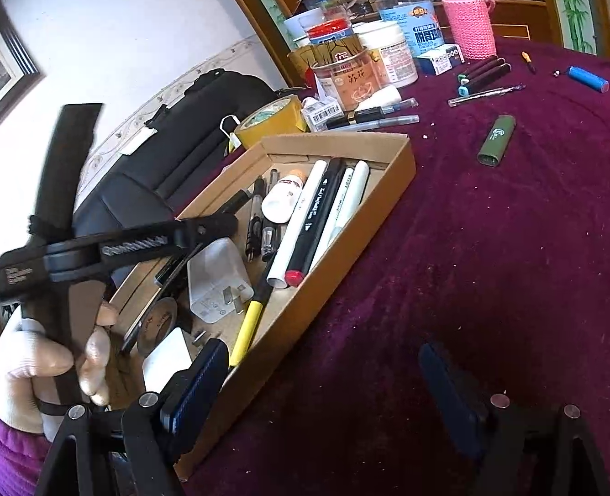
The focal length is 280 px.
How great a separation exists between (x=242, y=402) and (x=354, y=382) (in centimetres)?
6.4

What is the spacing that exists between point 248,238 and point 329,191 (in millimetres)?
79

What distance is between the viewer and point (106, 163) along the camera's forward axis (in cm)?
105.2

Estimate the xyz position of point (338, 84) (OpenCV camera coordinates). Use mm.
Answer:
(40, -215, 321)

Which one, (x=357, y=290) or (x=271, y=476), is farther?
(x=357, y=290)

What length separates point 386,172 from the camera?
0.176m

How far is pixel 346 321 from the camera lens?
162mm

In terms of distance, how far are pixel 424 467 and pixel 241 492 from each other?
10.5 centimetres

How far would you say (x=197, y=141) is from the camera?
115.5 centimetres

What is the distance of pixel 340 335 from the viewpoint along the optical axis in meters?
0.158

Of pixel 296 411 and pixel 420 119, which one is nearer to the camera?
pixel 296 411

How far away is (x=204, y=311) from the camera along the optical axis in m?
0.195

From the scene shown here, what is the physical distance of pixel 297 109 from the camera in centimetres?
35.6

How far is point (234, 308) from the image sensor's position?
0.663ft

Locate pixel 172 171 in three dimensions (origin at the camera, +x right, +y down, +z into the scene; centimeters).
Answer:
(-57.5, -33.5, 108.8)

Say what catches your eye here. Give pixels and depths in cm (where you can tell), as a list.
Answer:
- blue lighter (588, 79)
- green lighter (497, 140): 18.6 cm

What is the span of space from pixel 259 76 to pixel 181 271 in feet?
5.717

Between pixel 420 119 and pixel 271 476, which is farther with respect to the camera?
pixel 420 119
